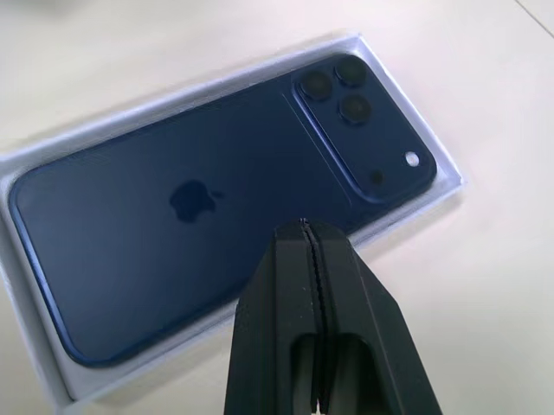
Could you figure out which of point (180, 111) and point (333, 49) is farther away?
Point (333, 49).

distance from camera to point (35, 339)?
4.2 in.

Measure point (333, 49) to point (35, 339), straight line.
7.0 in.

Depth-wise, point (164, 116) or point (50, 297): which comes first?
Point (50, 297).

